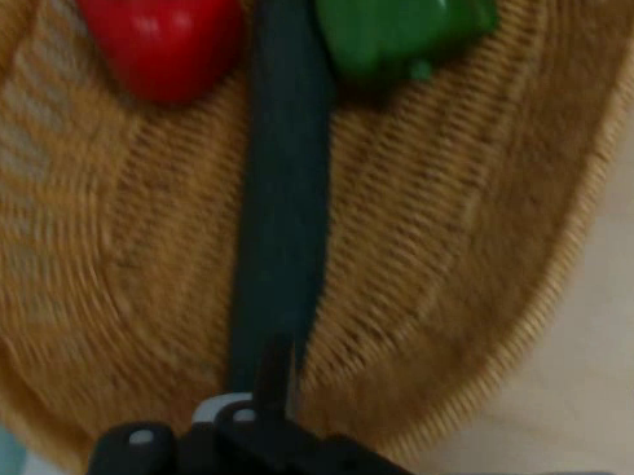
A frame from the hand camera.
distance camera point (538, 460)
11.9 in
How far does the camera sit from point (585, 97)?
11.6 in
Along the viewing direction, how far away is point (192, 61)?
13.4 in
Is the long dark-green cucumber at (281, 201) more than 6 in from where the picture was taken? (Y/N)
Y
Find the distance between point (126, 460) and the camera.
4.8 in
